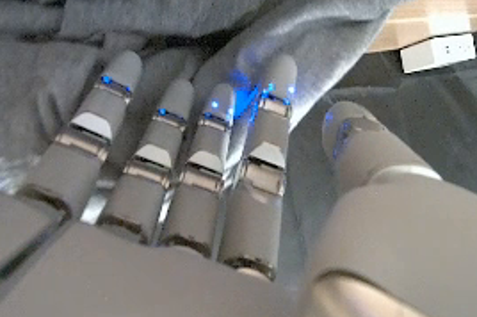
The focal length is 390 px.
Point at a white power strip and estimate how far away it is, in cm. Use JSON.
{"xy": [445, 50], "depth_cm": 74.3}
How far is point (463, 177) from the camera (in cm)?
83.6
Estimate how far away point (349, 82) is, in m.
0.700
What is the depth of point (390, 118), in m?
0.745
